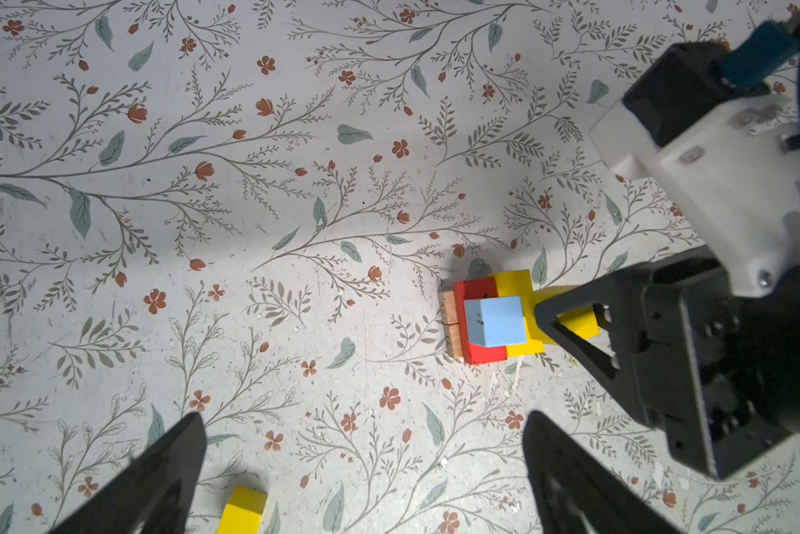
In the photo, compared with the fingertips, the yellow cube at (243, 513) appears lower.
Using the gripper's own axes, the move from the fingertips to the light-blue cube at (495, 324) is 9.1 cm right, 5.4 cm down and 11.0 cm forward.
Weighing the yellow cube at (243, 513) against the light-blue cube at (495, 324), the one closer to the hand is the light-blue cube.
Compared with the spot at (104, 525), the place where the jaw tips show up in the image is higher.
